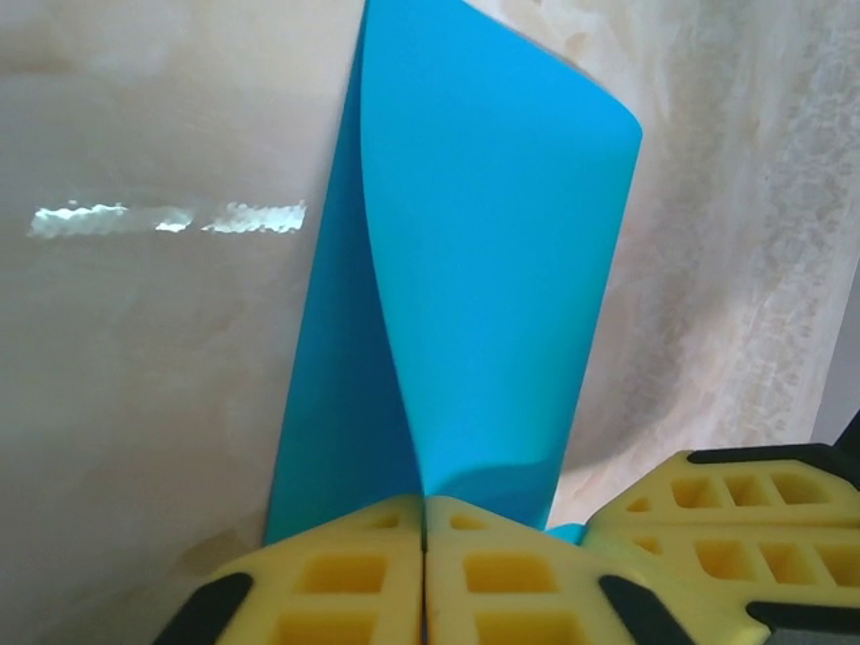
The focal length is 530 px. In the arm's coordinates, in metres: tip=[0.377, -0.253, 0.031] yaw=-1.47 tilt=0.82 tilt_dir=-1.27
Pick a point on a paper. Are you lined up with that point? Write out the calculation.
Paper: at (470, 269)
Going straight down, the gripper lands at: (376, 489)
Gap right in the image ≈ 0.026 m
Gap up in the image ≈ 0.040 m
Image right, in the arm's axes = (cos(yaw), sin(yaw)) = (cos(-1.47), sin(-1.47)) = (0.101, -0.995)
Image up, in the arm's axes = (-sin(yaw), cos(yaw)) = (0.995, 0.101)
Move = gap right * image right + gap up * image up = 0.026 * (0.101, -0.995) + 0.040 * (0.995, 0.101) = (0.042, -0.022) m
Target = tip + move = (0.377, -0.253) + (0.042, -0.022) = (0.419, -0.275) m
Distance to move = sqrt(0.042^2 + (-0.022)^2) = 0.047 m
Lined up (within 0.02 m)? 0.047 >= 0.02, so no
